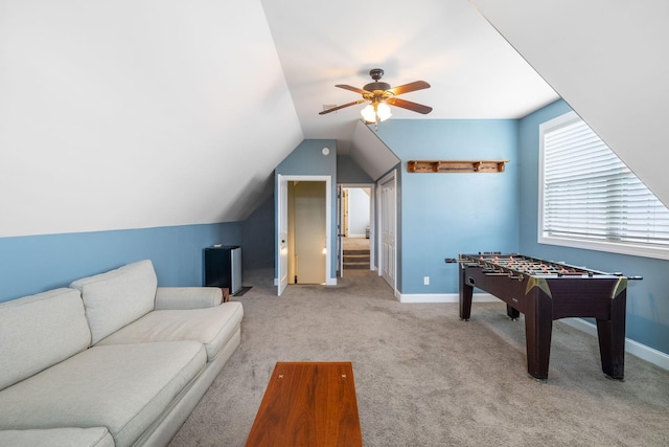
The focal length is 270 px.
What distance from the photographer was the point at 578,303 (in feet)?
6.88

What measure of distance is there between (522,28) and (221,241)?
4.90 meters

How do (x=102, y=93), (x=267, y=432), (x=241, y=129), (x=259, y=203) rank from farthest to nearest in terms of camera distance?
(x=259, y=203) > (x=241, y=129) > (x=102, y=93) > (x=267, y=432)

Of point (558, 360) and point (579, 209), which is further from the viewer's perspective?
point (579, 209)

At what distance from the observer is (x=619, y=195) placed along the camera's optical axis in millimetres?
2686

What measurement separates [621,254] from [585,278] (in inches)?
41.1

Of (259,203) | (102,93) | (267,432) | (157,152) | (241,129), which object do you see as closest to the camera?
(267,432)

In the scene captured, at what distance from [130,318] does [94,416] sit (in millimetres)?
1175

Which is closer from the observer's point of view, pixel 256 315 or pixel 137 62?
pixel 137 62

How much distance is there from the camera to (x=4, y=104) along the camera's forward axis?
3.97ft

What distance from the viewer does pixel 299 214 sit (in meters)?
5.49

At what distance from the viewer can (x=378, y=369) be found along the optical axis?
2.29 meters

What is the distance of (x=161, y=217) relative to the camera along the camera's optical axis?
3.03 m

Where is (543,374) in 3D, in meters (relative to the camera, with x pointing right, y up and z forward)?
(1.62, -1.17, 2.11)

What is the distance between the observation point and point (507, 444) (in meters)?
1.54

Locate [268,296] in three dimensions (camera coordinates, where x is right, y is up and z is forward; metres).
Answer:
(-1.07, -1.17, 4.36)

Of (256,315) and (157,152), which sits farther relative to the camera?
(256,315)

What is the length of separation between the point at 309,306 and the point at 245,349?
136 centimetres

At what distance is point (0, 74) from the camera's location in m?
1.13

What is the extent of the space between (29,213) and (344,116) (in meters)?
3.32

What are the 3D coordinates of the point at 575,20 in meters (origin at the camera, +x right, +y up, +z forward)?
(1.22, 1.02, 1.37)

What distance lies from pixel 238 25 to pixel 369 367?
2.83 metres

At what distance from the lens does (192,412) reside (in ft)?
5.80
